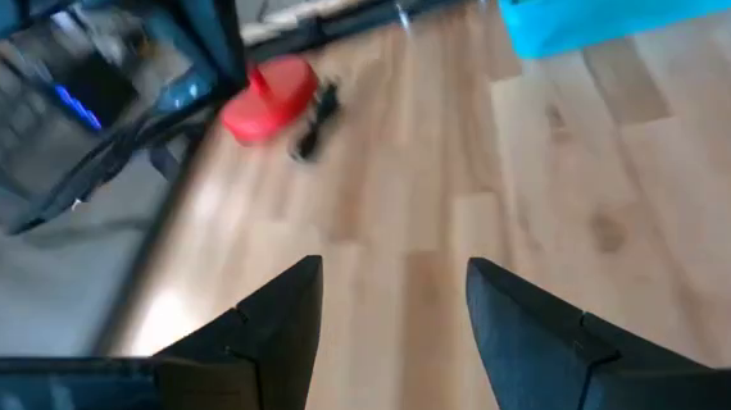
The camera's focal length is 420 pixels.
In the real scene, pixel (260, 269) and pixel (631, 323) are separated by 31.5 cm, point to point.
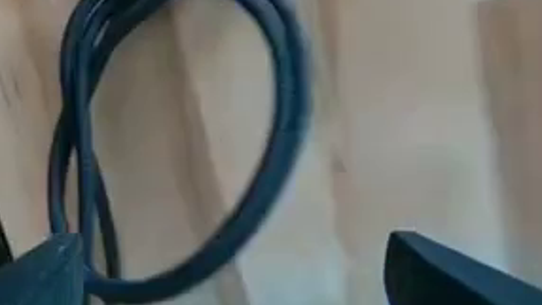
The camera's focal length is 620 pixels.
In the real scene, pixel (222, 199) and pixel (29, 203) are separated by 8.1 cm, point to point.
